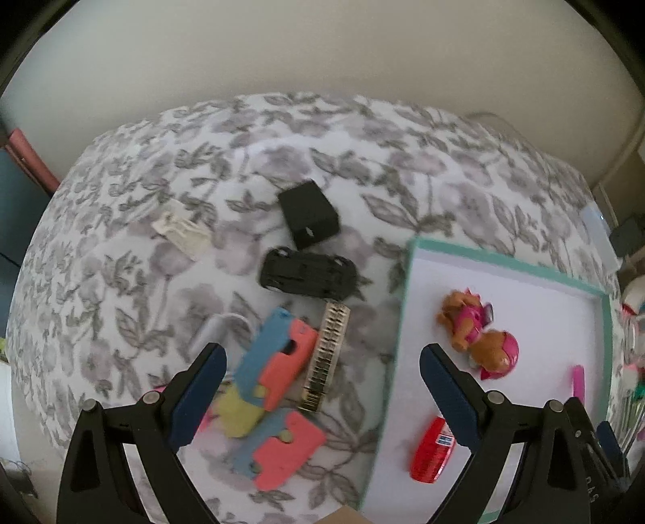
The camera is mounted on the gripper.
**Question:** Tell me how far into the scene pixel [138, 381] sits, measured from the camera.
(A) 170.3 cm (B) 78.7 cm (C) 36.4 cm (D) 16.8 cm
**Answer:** D

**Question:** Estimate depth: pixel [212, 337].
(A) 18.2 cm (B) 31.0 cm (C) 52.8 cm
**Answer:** A

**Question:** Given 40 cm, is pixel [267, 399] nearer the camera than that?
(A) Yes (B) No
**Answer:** A

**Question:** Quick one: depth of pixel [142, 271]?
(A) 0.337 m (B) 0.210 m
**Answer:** B

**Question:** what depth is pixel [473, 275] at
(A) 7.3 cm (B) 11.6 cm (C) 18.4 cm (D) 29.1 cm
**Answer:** C

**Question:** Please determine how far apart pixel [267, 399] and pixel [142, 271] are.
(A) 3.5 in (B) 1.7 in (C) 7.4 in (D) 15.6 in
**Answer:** C

